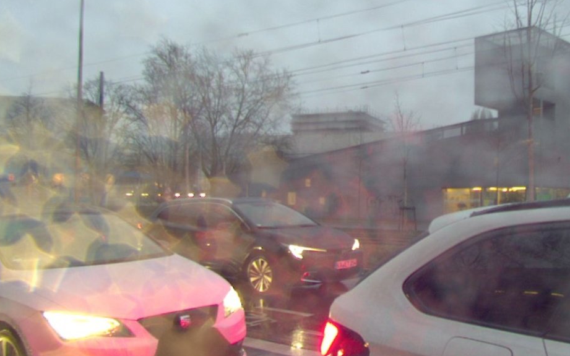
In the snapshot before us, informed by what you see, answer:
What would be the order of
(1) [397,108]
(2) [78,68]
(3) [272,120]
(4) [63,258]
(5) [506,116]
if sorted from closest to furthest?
(4) [63,258] → (2) [78,68] → (1) [397,108] → (5) [506,116] → (3) [272,120]

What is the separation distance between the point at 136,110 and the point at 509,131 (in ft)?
131

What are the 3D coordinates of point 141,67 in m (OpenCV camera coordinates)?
(-17.49, -13.39, 79.36)

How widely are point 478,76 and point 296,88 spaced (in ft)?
121

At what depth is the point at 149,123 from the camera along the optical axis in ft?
223

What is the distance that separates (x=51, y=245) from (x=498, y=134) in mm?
40447

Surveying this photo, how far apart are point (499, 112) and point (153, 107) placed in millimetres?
35757

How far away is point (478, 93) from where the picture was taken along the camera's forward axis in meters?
43.9

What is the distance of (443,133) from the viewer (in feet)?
151

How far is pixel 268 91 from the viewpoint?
8045 centimetres

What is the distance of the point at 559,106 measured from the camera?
43.6 meters

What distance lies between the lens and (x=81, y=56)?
805 inches

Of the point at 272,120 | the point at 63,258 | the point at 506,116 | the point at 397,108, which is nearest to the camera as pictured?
the point at 63,258

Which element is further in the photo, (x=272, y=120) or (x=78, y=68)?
(x=272, y=120)

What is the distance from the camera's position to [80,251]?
621cm

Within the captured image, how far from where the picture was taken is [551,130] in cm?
4250

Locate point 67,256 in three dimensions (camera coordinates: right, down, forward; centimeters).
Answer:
(-206, 73, 617)

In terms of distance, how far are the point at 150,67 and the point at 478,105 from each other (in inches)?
1912

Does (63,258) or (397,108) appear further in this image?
(397,108)

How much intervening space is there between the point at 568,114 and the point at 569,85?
209cm

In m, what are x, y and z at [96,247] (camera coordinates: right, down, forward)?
(-1.91, 0.70, 6.58)

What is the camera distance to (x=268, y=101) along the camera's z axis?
77123 mm
